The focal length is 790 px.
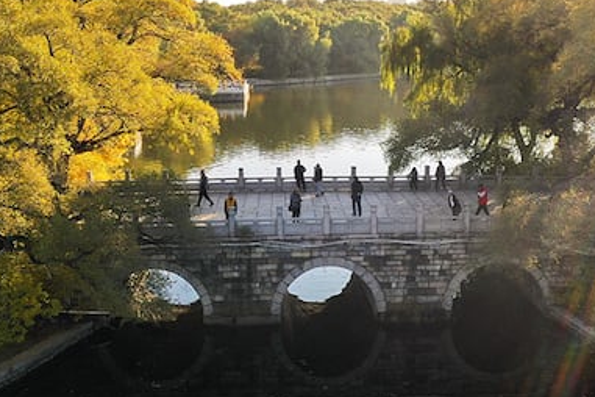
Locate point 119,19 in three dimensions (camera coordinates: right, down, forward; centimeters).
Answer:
(-685, -691, 3080)

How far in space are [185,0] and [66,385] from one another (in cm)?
1550

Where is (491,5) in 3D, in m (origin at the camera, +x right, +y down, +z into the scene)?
(7.88, -7.83, 31.51)

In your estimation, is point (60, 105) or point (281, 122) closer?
point (60, 105)

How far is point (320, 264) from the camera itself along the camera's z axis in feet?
88.6

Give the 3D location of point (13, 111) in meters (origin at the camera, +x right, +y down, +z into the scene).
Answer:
(-8.80, -2.69, 24.94)

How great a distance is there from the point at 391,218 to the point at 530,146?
30.3ft

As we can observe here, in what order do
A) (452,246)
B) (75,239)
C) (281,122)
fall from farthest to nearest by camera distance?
1. (281,122)
2. (452,246)
3. (75,239)

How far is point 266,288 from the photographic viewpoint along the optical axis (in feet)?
90.2

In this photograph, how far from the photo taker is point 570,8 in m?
26.3

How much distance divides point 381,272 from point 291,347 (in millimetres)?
4081

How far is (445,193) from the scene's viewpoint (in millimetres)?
32116

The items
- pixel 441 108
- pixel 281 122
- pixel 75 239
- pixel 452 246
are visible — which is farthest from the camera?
pixel 281 122

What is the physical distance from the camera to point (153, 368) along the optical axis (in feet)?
86.1

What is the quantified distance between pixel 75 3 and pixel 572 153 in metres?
21.0

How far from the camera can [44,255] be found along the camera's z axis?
2302cm

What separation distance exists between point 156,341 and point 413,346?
29.5ft

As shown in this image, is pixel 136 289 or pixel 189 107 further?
pixel 189 107

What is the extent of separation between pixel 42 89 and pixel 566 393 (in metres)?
17.9

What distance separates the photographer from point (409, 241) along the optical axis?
27033 millimetres

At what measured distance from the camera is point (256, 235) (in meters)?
26.7

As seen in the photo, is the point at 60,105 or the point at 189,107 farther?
the point at 189,107

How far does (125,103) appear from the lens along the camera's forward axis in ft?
85.3
